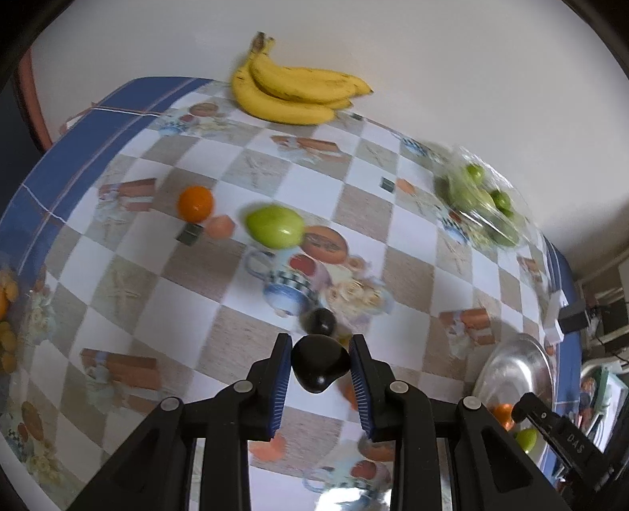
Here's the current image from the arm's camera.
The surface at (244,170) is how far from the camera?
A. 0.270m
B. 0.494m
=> A
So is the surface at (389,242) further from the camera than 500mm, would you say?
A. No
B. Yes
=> A
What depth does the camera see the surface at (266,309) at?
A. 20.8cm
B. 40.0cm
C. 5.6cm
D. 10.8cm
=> A
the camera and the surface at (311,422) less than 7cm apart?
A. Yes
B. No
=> B
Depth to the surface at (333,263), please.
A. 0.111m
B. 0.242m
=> B
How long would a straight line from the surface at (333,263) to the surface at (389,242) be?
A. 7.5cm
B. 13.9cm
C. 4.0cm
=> A
